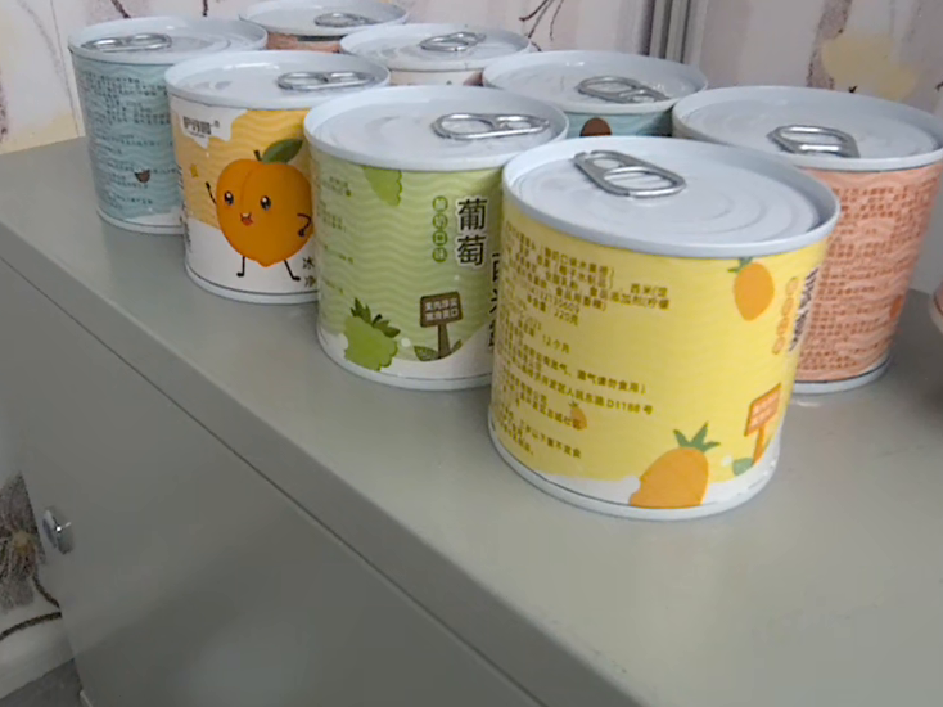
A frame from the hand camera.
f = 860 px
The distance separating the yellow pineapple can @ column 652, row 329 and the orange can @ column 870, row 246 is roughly 9 centimetres.
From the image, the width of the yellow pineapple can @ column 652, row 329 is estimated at 7 centimetres.
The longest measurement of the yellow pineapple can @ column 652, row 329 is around 9 centimetres.
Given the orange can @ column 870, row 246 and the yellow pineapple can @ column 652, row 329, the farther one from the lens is the orange can.
